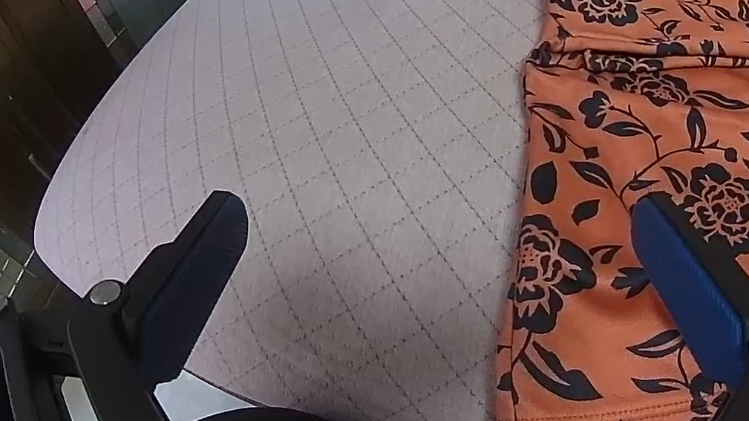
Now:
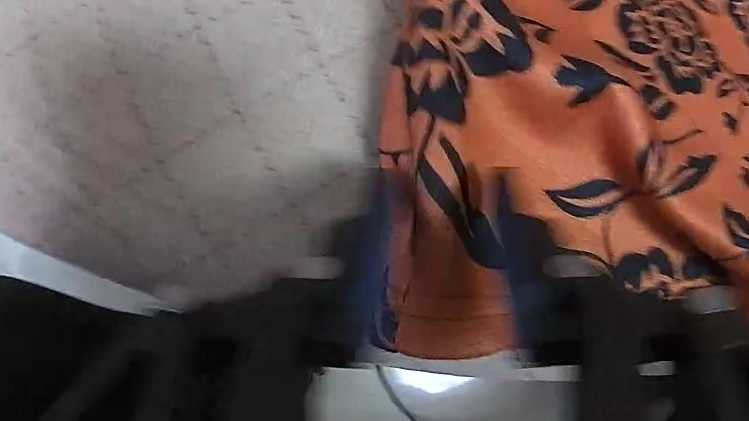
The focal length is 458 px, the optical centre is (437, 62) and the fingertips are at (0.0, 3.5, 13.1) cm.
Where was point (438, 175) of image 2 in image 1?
[532, 361]
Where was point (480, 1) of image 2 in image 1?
[558, 252]
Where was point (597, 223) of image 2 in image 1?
[672, 358]
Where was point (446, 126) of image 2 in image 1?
[537, 336]
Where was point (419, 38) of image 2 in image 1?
[522, 286]
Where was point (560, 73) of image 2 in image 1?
[616, 282]
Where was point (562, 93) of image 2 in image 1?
[619, 293]
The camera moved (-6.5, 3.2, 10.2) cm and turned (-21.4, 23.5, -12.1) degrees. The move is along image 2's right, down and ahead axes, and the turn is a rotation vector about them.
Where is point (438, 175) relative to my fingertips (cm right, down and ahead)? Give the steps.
Same point in image 1: (532, 361)
Lens distortion: too large to triangulate
Depth by eye ≈ 13.1 cm
Right of the camera = (x − centre x) × depth ÷ focal length = (438 − 437) × 13.1 ÷ 458 = 0.0 cm
Down from the camera = (y − centre y) × depth ÷ focal length = (175 − 62) × 13.1 ÷ 458 = 3.2 cm
Offset = (right, down, depth) − fingertips = (0.0, 3.2, 13.1) − (0.0, 3.5, 13.1) = (0.0, -0.3, 0.0) cm
Between the fingers? yes
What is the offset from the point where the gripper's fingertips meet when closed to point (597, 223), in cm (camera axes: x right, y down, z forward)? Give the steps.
Same point in image 1: (672, 358)
Lens distortion: too large to triangulate
Depth by eye ≈ 15.8 cm
Right of the camera ≈ 6.1 cm
Down from the camera ≈ 6.1 cm
Offset = (right, down, depth) − fingertips = (6.1, 6.1, 15.8) − (0.0, 3.5, 13.1) = (6.1, 2.6, 2.7) cm
Between the fingers? no
